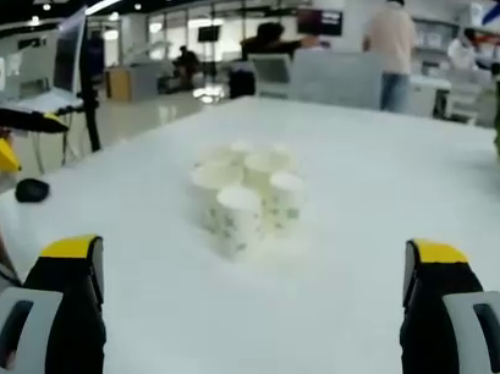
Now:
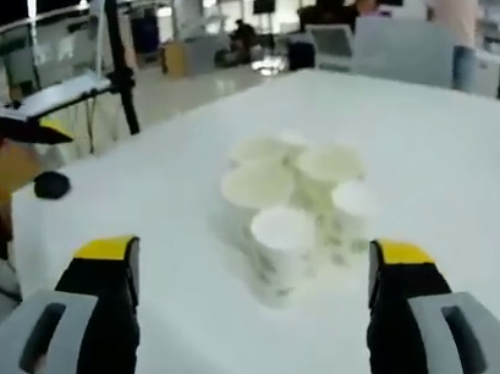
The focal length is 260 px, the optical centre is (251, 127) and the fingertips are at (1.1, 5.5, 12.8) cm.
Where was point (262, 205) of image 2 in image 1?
[222, 186]
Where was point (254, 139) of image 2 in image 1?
[212, 148]
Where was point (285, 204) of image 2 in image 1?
[238, 185]
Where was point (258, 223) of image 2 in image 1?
[221, 195]
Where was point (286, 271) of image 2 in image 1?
[243, 230]
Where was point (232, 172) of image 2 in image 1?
[197, 169]
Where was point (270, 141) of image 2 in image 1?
[224, 149]
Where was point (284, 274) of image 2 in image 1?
[242, 232]
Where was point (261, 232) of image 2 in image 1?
[224, 200]
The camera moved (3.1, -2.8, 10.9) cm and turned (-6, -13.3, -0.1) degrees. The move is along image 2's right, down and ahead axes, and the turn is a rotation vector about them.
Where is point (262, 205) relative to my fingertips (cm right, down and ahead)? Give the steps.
In image 1: (222, 186)
Lens distortion: small
Corrected for the turn = (222, 186) rotated by (6, 13.3, 0.1) degrees = (283, 158)
Parallax in y = 158 − 205 = -47 px
Pixels from centre = 158 − 127 = 31 px
Depth = (focal length × move down − pixels from centre × move ahead) / parallax = (260 × (-2.8) − 31 × 10.9) / (-47) = (-728 − 337.9) / (-47) = -1065.9 / (-47) = 22.7 cm
Right of the camera ≈ 0.9 cm
Down from the camera ≈ 7.1 cm
From the fingertips = (right, down, depth) − fingertips = (0.9, 7.1, 22.7) − (1.1, 5.5, 12.8) = (-0.2, 1.6, 9.9) cm
Between the fingers? no
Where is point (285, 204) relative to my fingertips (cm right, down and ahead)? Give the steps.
In image 1: (238, 185)
Lens distortion: small
Corrected for the turn = (238, 185) rotated by (6, 13.3, 0.1) degrees = (299, 158)
Parallax in y = 158 − 204 = -46 px
Pixels from centre = 158 − 127 = 31 px
Depth = (focal length × move down − pixels from centre × move ahead) / parallax = (260 × (-2.8) − 31 × 10.9) / (-46) = (-728 − 337.9) / (-46) = -1065.9 / (-46) = 23.2 cm
Right of the camera ≈ 3.1 cm
Down from the camera ≈ 7.2 cm
From the fingertips = (right, down, depth) − fingertips = (3.1, 7.2, 23.2) − (1.1, 5.5, 12.8) = (2.0, 1.7, 10.4) cm
Between the fingers? no
